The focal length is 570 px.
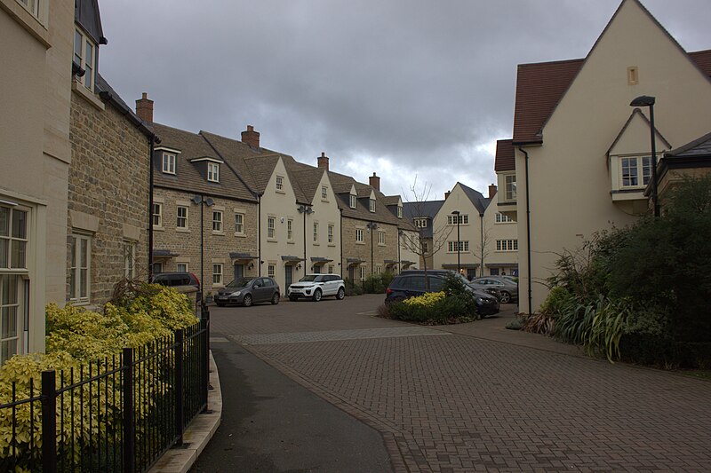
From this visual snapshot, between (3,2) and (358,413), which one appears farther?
(358,413)

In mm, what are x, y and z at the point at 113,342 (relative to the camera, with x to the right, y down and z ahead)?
(-2900, 1277, 6871)

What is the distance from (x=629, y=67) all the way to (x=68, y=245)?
19.3 metres

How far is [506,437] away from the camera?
6.83 metres

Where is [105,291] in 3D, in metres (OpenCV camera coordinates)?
(-5.10, 1.12, 11.70)

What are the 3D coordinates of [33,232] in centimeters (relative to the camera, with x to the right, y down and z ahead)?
(-370, -5, 658)

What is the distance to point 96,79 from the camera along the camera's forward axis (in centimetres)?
1175

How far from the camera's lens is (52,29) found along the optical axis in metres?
7.85

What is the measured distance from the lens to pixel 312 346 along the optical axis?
586 inches

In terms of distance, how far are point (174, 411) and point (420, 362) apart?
282 inches

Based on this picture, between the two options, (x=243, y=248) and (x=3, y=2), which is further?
(x=243, y=248)

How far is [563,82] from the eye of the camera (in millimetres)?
24031

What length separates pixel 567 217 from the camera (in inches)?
834

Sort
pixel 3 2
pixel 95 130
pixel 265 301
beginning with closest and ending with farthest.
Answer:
pixel 3 2
pixel 95 130
pixel 265 301

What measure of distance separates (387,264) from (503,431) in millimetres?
46543

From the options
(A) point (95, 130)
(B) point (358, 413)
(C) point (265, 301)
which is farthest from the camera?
(C) point (265, 301)

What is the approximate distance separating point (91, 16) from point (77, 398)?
9.39m

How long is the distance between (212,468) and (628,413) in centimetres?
565

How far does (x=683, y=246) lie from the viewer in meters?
10.8

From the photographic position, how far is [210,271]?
32625 mm

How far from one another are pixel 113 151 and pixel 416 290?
1407 cm

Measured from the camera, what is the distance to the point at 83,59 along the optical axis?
10.7 m

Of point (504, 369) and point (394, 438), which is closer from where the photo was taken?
point (394, 438)
